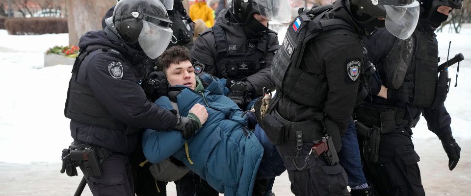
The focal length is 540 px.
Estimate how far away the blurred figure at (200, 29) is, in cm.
885.9
